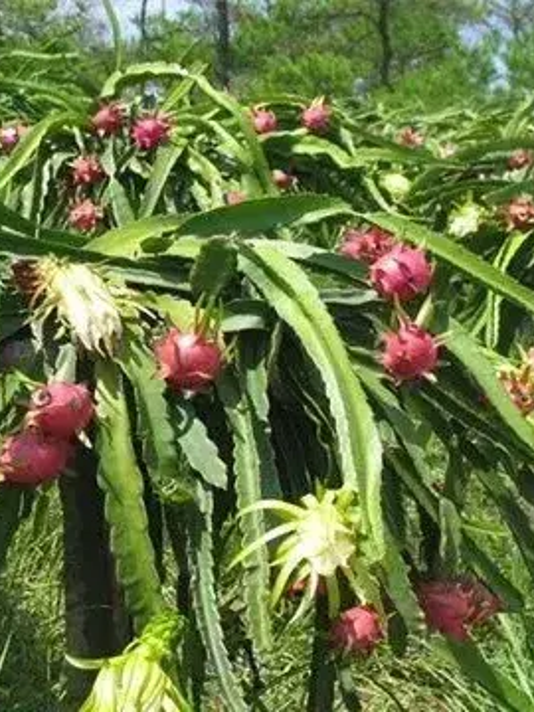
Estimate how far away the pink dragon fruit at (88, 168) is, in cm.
273.0
